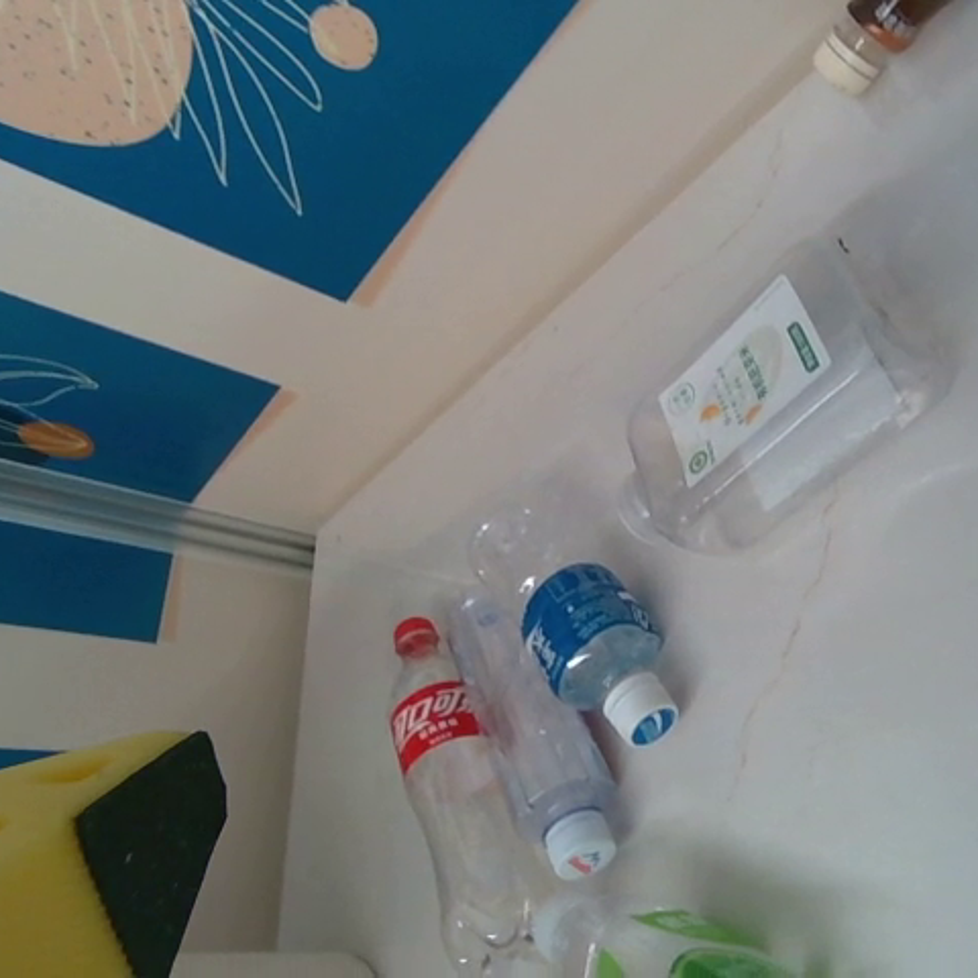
Seen in this image, does the green-white label seen at x=771, y=355 lie right or left of the gripper? Return JSON.
Answer: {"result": "right"}
in the frame, does the green-white label seen at x=771, y=355 sit left or right of the blue-labelled bottle seen at x=593, y=640? Return JSON.
Answer: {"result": "right"}
is the green-white label seen at x=771, y=355 down or up from the blue-labelled bottle seen at x=593, y=640 in the photo? one word answer
Return JSON.
Answer: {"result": "up"}
